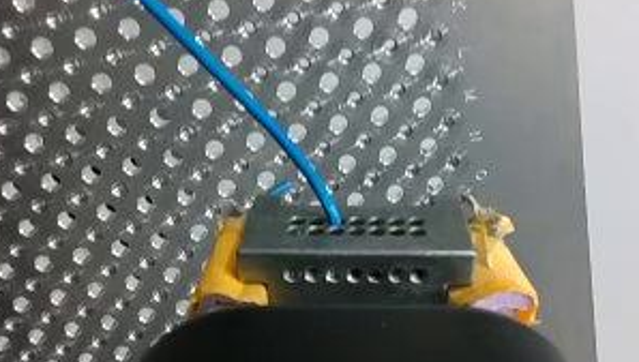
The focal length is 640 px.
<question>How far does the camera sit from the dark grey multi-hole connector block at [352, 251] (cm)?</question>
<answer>11.6 cm or so.</answer>
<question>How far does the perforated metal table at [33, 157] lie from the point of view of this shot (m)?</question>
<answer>0.313 m, roughly.</answer>
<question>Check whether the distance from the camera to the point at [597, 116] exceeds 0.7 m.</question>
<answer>No</answer>
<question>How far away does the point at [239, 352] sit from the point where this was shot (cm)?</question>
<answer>8.2 cm.</answer>
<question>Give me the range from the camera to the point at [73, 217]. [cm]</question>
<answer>32.5 cm.</answer>
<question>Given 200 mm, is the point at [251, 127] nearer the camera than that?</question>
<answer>No</answer>
